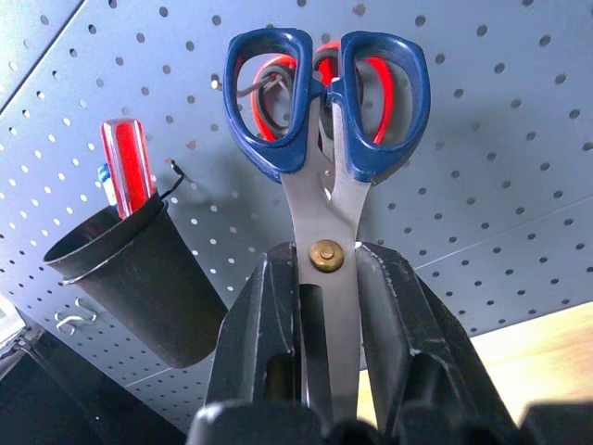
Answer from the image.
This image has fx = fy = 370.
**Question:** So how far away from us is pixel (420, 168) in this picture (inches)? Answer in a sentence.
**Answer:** The depth of pixel (420, 168) is 10.2 in.

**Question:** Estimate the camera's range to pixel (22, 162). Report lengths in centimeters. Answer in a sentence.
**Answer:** Measured from the camera, pixel (22, 162) is 32.0 cm away.

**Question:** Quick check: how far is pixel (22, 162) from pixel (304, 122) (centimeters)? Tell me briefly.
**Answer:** Straight-line distance, pixel (22, 162) to pixel (304, 122): 32.8 cm.

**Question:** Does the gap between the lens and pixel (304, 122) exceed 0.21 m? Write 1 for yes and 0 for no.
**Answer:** 0

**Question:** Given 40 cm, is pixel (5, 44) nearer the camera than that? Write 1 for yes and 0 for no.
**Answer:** 1

